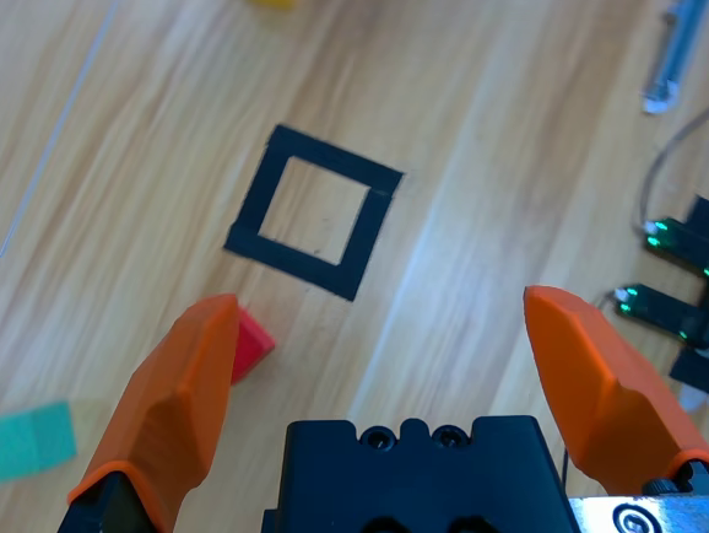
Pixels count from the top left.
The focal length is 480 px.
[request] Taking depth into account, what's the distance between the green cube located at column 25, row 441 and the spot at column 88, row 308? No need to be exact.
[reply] 10 centimeters.
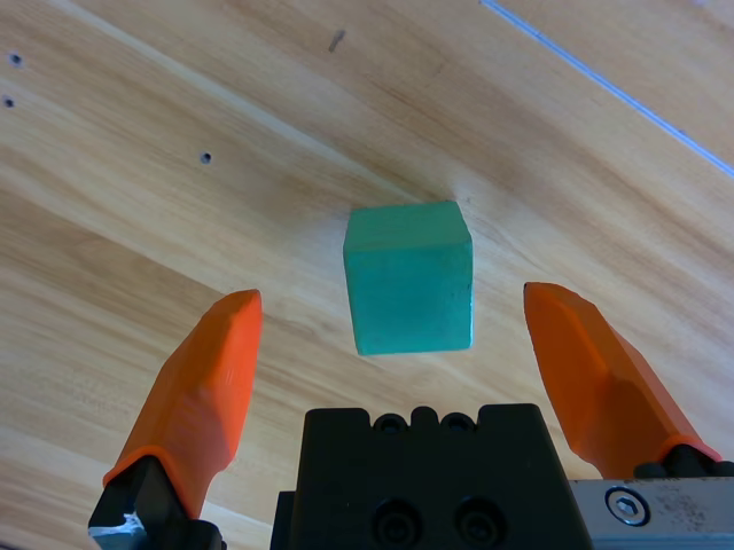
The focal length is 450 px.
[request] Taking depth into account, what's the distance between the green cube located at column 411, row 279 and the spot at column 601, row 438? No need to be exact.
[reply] 7 centimeters.
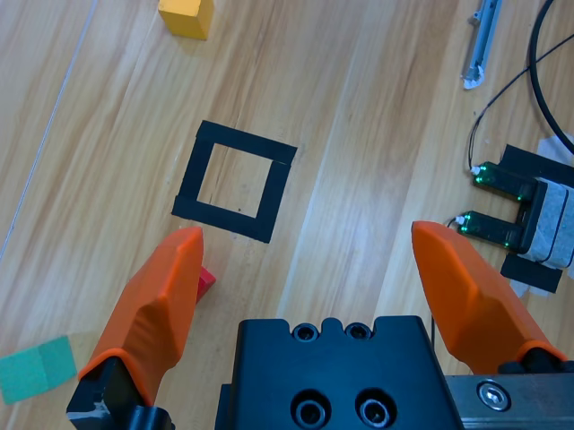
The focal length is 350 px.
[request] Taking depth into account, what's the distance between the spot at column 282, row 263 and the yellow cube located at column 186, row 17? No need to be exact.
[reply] 26 centimeters.
